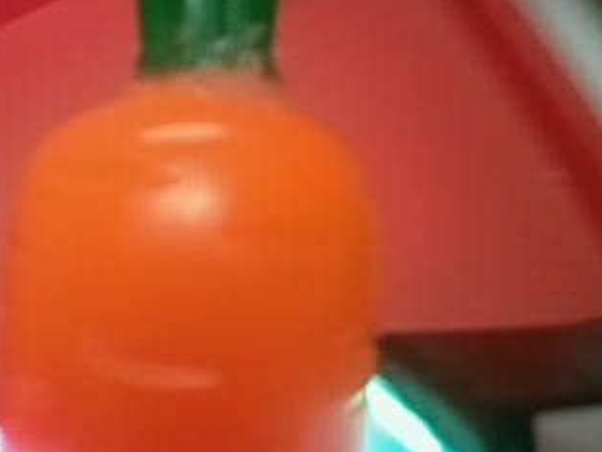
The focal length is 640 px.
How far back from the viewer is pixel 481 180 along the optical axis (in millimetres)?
237

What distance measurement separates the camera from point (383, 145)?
23.2 centimetres

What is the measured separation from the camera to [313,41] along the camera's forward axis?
23.4 cm

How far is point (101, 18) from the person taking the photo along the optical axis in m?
0.22

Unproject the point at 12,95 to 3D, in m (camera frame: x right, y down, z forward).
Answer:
(-0.099, -0.045, 0.206)

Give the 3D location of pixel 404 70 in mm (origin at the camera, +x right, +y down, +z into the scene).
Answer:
(38, -56, 239)

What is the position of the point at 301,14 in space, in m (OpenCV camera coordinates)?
(0.001, -0.077, 0.235)

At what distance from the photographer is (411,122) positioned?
236 millimetres

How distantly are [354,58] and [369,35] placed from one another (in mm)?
11

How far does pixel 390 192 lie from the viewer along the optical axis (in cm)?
22.9

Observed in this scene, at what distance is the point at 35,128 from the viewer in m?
0.21

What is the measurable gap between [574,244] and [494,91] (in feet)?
0.20

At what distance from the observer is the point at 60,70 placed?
0.694ft

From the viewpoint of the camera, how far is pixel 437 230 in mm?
230
